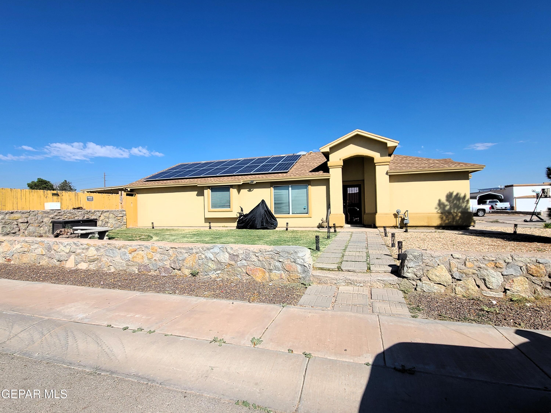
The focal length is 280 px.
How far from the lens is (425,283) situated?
483 cm

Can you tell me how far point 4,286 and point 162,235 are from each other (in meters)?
7.01

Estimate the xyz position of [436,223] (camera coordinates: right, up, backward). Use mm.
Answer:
(8095, -866, -13867)

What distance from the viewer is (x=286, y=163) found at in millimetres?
17797

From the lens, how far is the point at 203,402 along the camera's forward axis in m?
2.43

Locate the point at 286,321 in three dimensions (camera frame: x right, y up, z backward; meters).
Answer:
(0.15, -1.60, -3.81)

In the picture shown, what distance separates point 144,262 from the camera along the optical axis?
645 cm

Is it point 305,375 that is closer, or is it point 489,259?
point 305,375

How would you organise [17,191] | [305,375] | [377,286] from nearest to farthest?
[305,375]
[377,286]
[17,191]

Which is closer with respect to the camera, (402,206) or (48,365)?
(48,365)

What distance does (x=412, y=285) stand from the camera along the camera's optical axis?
496cm

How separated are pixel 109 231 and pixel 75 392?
47.7 ft

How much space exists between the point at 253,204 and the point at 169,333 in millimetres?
12699

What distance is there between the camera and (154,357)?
3.08 metres

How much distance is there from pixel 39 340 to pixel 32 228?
12.8 m

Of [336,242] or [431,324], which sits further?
[336,242]

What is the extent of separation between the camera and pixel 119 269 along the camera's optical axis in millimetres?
6691

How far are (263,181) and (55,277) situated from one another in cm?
1074

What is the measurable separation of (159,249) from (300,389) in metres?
4.77

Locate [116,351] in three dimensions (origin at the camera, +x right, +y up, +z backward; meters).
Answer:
(-1.86, -1.70, -3.23)

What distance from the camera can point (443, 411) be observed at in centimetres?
223

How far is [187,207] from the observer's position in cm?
1753

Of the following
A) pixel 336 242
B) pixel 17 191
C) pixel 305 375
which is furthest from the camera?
pixel 17 191
